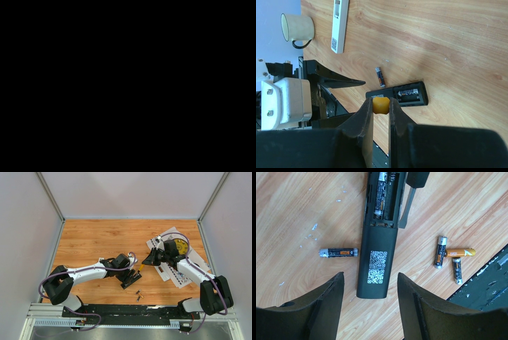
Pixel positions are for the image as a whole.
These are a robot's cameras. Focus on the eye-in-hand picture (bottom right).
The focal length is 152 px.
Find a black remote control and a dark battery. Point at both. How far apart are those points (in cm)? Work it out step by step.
Black remote control: pixel (377, 259), depth: about 17.1 cm
Dark battery: pixel (337, 252), depth: about 16.8 cm
Offset in the image plane: about 4.4 cm
Depth offset = 17.1 - 16.8 = 0.3 cm
Distance = sqrt(offset in the image plane^2 + depth offset^2) = sqrt(4.4^2 + 0.3^2) = 4.4 cm
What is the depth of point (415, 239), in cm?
18.9
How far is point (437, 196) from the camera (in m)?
0.18
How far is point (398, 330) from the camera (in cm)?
23.7
